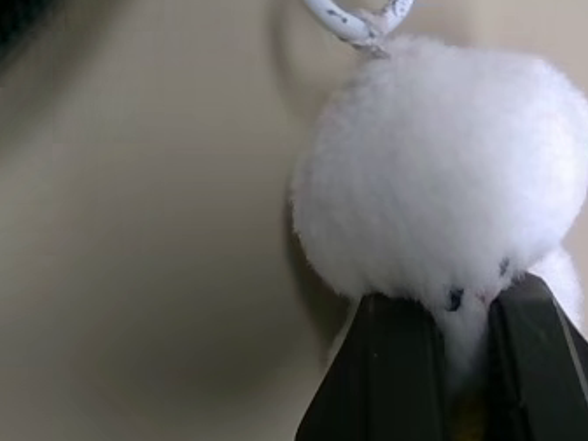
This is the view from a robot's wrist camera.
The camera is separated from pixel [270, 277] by 4.2 in.
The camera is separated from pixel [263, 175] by 4.2 in.
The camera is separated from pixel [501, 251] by 3.0 in.
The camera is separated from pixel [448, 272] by 3.0 in.
